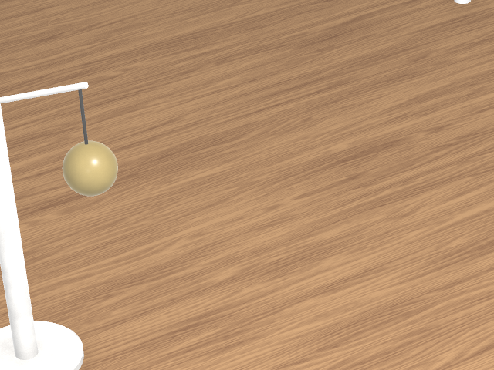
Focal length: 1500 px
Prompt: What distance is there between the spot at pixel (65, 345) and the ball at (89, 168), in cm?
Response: 30 cm.

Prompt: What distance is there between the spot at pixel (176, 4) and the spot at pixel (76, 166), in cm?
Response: 111 cm.

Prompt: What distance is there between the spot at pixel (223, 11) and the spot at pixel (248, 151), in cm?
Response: 48 cm.

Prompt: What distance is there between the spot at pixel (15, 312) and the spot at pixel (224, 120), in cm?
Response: 62 cm.

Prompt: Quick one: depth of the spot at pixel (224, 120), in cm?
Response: 221 cm.

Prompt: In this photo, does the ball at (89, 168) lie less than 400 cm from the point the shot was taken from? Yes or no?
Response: Yes.

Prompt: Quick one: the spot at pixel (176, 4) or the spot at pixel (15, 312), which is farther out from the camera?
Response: The spot at pixel (176, 4).

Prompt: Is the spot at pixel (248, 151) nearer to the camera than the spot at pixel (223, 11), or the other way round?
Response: The spot at pixel (248, 151).

